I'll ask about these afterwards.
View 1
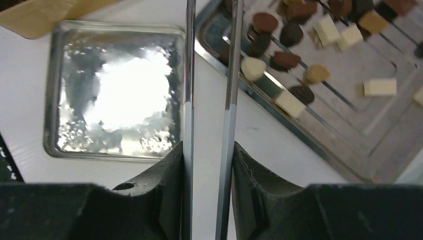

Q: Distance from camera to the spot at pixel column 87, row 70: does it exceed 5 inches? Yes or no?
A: yes
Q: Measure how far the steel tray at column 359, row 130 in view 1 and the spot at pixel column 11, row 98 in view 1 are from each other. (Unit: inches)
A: 18.9
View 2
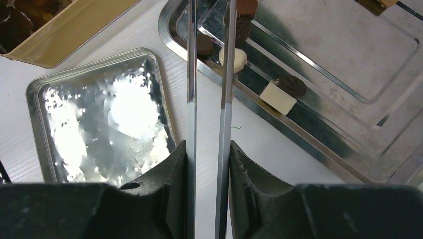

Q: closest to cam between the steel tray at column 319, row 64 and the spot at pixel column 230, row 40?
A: spot at pixel column 230, row 40
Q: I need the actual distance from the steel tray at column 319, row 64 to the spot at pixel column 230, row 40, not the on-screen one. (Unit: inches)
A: 6.6
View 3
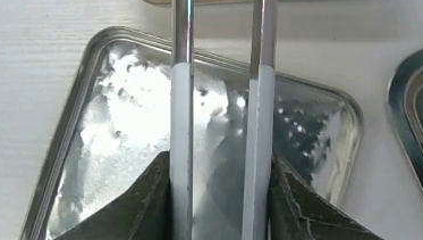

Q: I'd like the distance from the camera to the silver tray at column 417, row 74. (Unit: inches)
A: 12.3
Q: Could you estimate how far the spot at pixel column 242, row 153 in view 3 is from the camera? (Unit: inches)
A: 12.5
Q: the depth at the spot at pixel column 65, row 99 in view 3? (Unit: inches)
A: 12.9
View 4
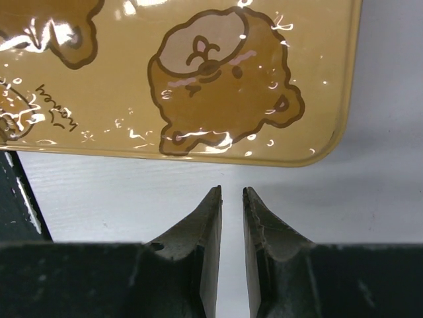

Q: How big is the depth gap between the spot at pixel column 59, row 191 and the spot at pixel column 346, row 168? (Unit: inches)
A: 2.3
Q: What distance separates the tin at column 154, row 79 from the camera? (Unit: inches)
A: 4.5
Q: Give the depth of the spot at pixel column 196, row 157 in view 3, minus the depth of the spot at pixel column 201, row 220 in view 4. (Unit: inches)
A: 8.7
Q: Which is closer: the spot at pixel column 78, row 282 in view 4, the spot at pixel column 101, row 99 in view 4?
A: spot at pixel column 78, row 282 in view 4
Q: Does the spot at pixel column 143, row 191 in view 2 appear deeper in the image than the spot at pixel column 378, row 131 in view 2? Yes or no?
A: no
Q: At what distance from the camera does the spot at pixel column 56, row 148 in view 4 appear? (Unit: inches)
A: 5.3
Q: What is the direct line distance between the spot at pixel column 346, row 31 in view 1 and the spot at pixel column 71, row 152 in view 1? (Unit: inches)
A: 15.8
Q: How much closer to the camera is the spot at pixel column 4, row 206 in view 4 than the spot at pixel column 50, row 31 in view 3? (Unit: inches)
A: 3.8
